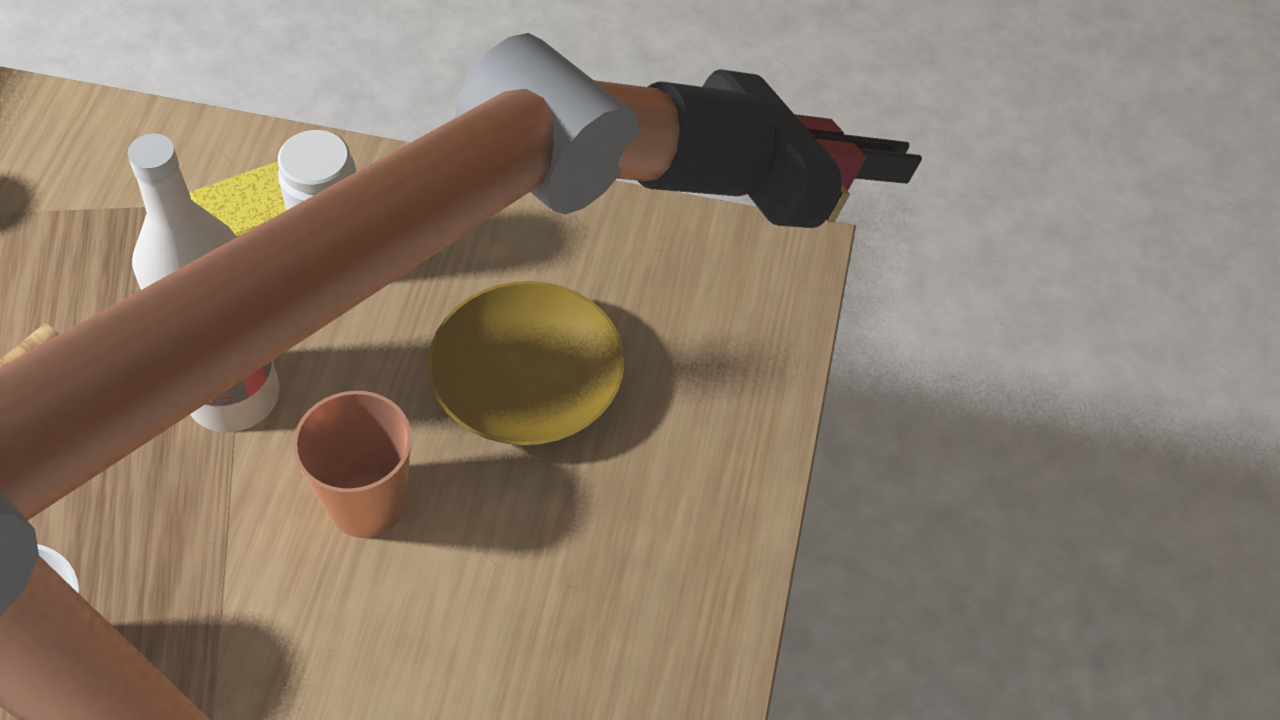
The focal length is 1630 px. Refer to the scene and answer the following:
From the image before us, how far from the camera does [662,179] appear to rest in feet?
3.00

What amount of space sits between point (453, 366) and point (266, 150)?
0.30 metres

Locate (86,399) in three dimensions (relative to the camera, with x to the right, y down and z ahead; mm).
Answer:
(-198, 14, 581)

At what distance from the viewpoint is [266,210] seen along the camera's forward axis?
138.7cm

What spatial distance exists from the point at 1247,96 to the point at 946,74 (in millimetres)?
507

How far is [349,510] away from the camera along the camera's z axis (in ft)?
3.96

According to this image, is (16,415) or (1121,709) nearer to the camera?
(16,415)

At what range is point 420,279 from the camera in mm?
1397

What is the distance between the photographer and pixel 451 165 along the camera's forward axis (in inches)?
30.40

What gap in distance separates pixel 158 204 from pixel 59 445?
56.3cm

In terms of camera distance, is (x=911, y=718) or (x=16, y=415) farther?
(x=911, y=718)

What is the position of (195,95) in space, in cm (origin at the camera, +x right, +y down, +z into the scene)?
(-73.1, -43.5, 267.2)

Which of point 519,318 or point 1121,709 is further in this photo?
point 1121,709

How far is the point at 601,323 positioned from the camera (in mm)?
1346

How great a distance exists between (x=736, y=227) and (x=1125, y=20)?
1655mm

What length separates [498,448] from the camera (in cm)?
130.8

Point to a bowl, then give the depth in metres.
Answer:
(526, 363), 1.349 metres

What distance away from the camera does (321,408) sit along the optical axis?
47.81 inches
